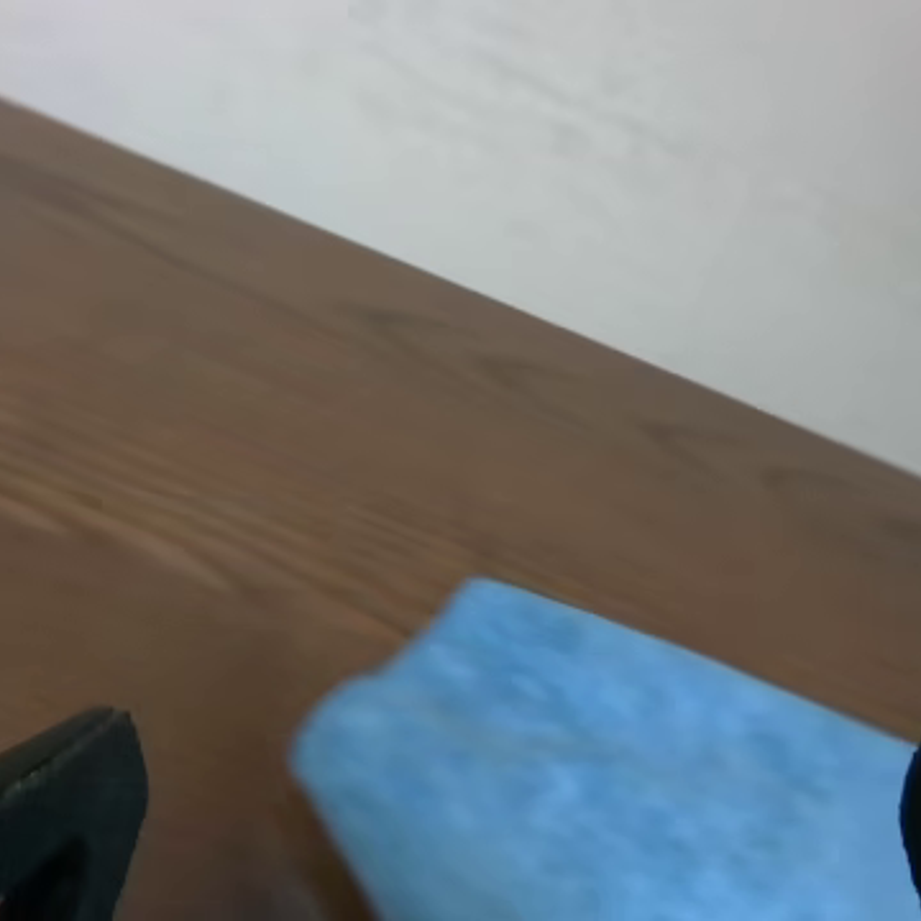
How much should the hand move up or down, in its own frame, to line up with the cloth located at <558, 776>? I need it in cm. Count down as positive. 15.1
